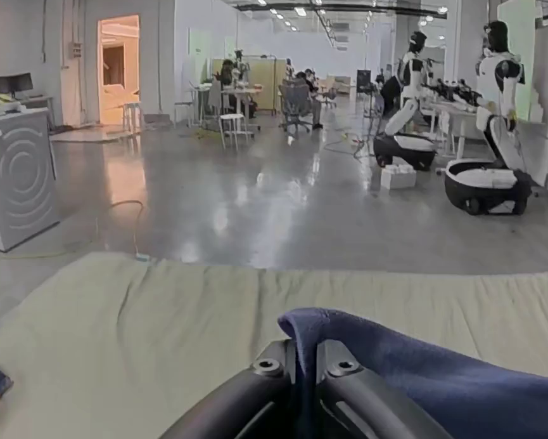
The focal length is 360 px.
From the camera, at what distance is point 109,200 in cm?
309.7

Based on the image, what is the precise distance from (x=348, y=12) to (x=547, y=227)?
5490 millimetres

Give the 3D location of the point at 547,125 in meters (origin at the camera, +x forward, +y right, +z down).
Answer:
(2.880, 2.770, -0.911)

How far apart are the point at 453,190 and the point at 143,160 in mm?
3574

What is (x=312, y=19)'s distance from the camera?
6.195 meters

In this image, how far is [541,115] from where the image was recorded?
113.84 inches

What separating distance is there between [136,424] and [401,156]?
3.691m

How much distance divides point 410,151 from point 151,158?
3142mm

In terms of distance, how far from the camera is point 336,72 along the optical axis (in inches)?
246.87

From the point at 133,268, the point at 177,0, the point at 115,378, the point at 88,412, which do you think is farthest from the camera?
the point at 177,0

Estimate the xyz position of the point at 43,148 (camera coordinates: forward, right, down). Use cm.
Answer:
(215.0, -160.1, -44.7)

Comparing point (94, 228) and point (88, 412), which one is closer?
point (88, 412)

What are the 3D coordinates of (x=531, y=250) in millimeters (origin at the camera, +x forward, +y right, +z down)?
(2047, 1746, 249)

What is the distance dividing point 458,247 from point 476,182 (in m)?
0.652

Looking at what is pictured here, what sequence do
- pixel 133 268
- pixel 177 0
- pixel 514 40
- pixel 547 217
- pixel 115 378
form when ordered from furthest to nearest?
1. pixel 177 0
2. pixel 514 40
3. pixel 547 217
4. pixel 133 268
5. pixel 115 378

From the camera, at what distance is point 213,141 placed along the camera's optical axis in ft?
17.823

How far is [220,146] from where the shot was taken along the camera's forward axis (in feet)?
16.725

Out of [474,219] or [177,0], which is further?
[177,0]

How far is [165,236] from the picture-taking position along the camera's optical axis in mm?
2462

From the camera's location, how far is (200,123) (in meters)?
6.467

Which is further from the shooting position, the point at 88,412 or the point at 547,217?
the point at 547,217

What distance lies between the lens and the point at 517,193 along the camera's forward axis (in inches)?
95.12

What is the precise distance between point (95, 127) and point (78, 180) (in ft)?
10.724
